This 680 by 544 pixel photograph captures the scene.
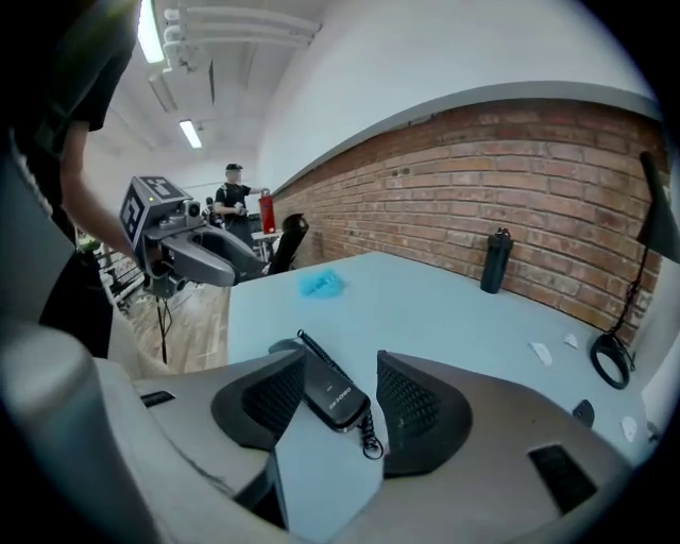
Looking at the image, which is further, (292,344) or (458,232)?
(458,232)

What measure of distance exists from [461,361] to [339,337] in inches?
9.65

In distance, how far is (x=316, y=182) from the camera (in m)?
1.390

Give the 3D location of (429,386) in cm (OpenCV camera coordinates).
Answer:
(4.2, 5.5, 6.1)

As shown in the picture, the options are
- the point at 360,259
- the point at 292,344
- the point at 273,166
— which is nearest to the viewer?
the point at 292,344

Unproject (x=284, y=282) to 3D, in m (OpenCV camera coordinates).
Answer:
(-0.215, 0.040, 0.589)

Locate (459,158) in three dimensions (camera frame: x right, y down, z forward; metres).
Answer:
(0.448, -0.426, 0.451)

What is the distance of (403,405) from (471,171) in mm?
719

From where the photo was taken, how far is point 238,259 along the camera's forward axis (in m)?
0.210

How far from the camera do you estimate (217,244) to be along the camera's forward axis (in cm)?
20.5

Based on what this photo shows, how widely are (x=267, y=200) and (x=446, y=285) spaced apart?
2177 millimetres

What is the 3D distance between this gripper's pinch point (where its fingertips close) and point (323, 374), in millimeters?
121

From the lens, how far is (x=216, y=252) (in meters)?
0.208

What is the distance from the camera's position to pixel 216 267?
13.2 centimetres

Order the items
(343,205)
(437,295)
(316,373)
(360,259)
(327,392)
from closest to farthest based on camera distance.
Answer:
(327,392) → (316,373) → (437,295) → (360,259) → (343,205)

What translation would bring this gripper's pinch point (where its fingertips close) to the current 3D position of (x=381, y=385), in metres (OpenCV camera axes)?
(0.036, 0.026, -0.010)

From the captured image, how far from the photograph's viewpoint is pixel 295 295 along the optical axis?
19.41 inches

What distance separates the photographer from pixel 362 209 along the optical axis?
98.2cm

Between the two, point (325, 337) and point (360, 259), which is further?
point (360, 259)

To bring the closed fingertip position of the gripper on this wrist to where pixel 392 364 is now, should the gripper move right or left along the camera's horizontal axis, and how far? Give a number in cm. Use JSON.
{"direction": "right", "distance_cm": 3.9}

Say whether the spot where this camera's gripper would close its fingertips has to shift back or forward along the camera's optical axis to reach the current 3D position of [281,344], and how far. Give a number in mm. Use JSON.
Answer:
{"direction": "forward", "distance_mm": 143}

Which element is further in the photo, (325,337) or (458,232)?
(458,232)

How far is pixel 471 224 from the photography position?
1.622 feet

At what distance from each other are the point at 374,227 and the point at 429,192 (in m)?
0.390

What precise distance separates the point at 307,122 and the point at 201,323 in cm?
225.1

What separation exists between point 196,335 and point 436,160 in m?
2.289

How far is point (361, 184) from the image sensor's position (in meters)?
0.927
